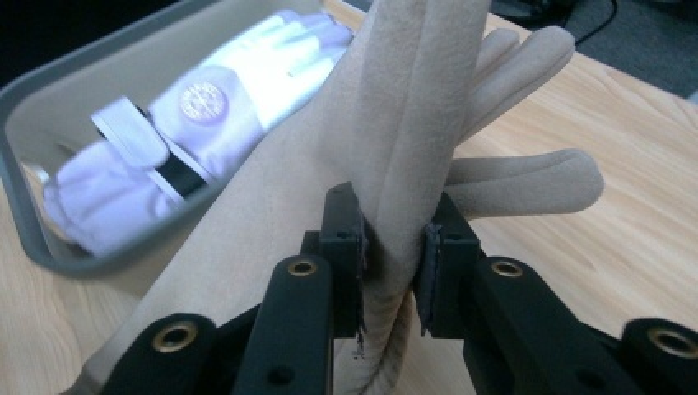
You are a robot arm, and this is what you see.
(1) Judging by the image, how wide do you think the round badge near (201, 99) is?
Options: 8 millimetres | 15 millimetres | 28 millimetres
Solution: 28 millimetres
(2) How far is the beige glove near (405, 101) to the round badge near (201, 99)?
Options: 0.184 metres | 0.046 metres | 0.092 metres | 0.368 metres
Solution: 0.184 metres
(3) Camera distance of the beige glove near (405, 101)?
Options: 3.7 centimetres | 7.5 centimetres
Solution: 7.5 centimetres
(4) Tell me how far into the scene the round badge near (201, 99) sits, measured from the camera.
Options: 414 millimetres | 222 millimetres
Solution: 222 millimetres
